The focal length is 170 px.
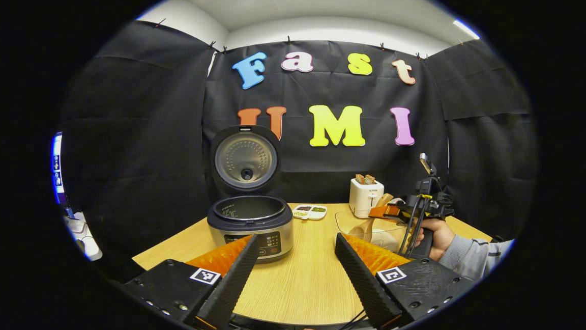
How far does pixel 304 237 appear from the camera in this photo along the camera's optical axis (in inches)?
19.23

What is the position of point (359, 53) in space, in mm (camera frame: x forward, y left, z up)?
(837, -468, 929)

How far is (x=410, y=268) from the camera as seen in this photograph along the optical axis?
2.35 inches

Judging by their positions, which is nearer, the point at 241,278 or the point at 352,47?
the point at 241,278

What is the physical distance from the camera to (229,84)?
939 mm

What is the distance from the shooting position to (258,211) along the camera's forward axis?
49.6 cm

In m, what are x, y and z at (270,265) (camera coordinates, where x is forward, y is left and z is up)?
(0.338, 0.061, -0.288)

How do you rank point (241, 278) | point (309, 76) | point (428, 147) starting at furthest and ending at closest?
point (309, 76) → point (428, 147) → point (241, 278)

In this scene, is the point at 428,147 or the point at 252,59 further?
the point at 252,59

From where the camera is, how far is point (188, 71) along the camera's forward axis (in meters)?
0.723

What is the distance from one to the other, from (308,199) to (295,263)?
1.966ft

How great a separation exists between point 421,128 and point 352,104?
1.591 ft

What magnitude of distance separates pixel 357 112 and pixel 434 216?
2.686 feet

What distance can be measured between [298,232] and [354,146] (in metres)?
0.636

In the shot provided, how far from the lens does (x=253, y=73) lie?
0.929 meters

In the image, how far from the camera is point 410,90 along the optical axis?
0.766 metres

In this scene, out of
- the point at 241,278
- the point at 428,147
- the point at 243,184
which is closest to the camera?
the point at 241,278

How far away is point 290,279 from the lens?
278mm

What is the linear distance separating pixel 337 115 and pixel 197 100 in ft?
2.979

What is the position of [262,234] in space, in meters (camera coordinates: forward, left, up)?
(0.325, 0.069, -0.173)

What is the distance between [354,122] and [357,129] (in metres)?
0.049

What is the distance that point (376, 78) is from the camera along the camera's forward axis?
0.851m

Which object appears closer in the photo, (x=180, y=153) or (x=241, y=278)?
(x=241, y=278)
